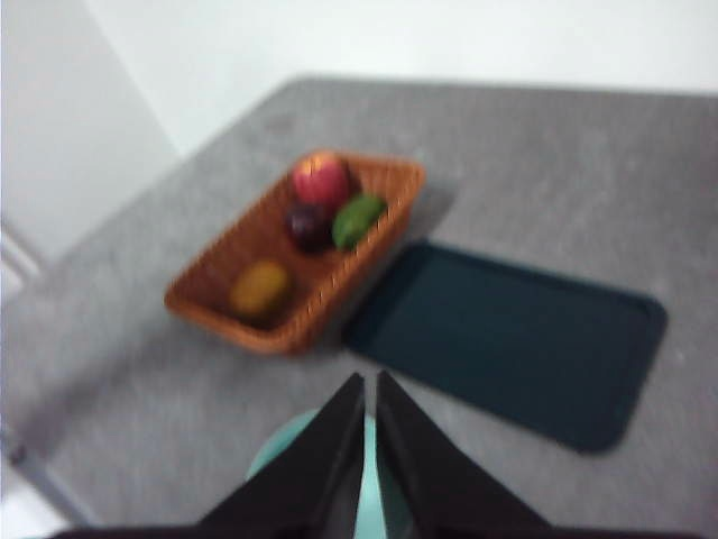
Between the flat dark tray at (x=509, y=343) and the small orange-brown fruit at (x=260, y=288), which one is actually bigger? the flat dark tray
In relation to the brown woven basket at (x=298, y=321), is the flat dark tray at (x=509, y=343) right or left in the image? right
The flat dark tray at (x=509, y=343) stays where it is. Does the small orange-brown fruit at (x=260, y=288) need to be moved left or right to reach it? right
